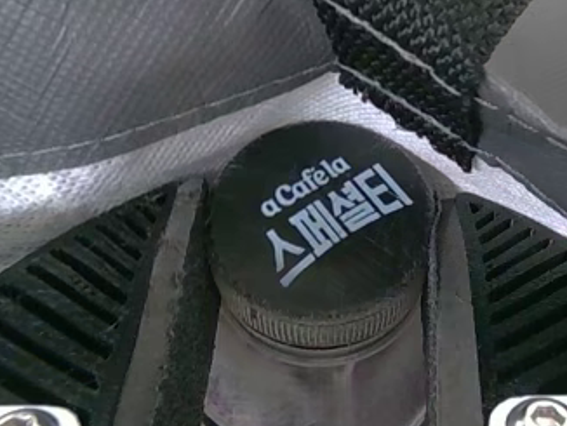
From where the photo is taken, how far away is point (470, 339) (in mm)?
83

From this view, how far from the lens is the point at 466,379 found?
0.253 feet

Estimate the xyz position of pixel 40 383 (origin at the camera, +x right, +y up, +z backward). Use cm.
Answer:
(-2.7, -1.9, -8.2)

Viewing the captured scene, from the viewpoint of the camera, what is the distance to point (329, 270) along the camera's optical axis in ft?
0.360

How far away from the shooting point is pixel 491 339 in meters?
0.082

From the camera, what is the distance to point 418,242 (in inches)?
4.33

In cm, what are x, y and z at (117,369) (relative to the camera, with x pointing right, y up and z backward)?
(-1.9, -1.8, -8.4)

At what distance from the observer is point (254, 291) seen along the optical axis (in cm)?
11.0

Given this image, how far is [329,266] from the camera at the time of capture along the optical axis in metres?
0.110

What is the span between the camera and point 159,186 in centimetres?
12.7

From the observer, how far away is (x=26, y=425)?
2.79 inches
